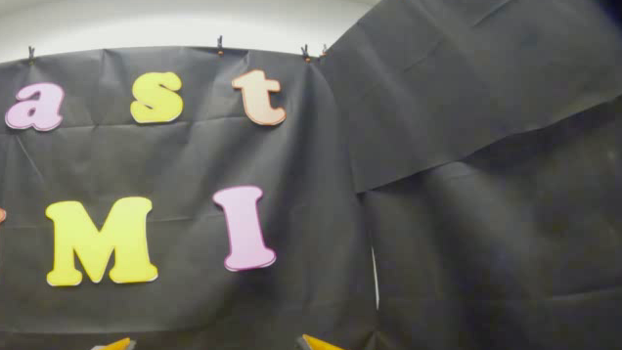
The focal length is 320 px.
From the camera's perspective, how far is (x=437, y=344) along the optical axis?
2.631 ft

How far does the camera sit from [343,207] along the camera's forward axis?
3.782ft

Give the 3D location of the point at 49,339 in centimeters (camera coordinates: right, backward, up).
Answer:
(-71.2, -53.6, -52.6)

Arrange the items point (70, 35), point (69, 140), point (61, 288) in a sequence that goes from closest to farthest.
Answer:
point (61, 288) → point (69, 140) → point (70, 35)

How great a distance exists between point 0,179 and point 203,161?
714mm

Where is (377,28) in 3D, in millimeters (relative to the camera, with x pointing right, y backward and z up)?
(311, -1121, 657)

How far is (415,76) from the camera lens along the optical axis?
0.991 m

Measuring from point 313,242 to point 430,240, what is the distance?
0.401m

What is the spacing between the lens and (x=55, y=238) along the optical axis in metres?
0.670

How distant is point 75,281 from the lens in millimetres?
658

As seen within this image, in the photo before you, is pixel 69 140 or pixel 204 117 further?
pixel 204 117

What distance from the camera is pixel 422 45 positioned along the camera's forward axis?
945mm

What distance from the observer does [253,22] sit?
4.734 feet

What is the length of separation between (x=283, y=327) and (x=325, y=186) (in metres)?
0.577

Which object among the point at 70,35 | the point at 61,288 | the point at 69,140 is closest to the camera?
the point at 61,288

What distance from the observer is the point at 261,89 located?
1220mm

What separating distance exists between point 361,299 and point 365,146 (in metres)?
0.630

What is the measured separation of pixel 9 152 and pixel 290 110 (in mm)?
1058

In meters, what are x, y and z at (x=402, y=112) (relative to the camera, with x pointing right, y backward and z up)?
(0.327, -1.045, 0.245)

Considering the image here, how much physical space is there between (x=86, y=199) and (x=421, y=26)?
128.9cm

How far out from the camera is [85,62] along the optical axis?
941 mm

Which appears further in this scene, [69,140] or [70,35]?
[70,35]
